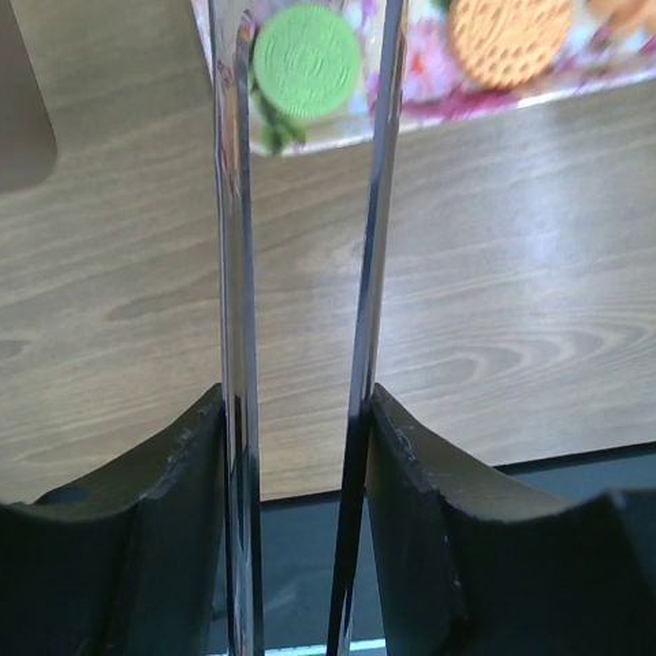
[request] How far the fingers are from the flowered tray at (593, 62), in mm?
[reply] Roughly 194 millimetres.
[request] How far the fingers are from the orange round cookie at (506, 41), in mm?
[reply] Roughly 170 millimetres.
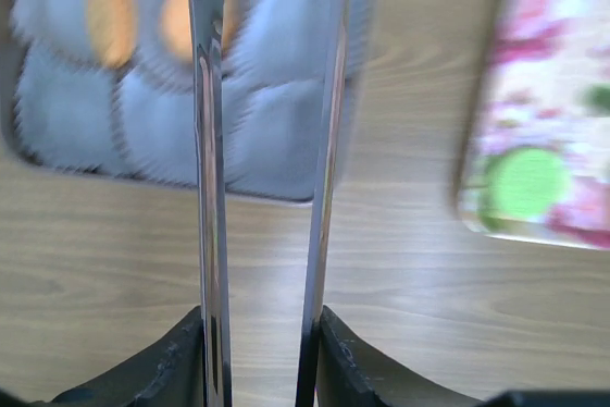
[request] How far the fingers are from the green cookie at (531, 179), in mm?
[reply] Roughly 216 millimetres.
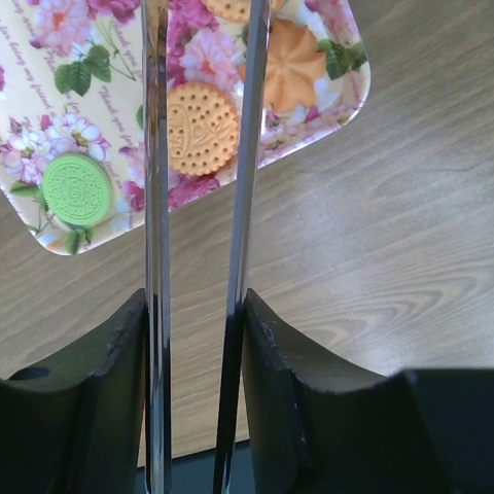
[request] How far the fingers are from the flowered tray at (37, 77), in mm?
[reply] Roughly 166 millimetres.
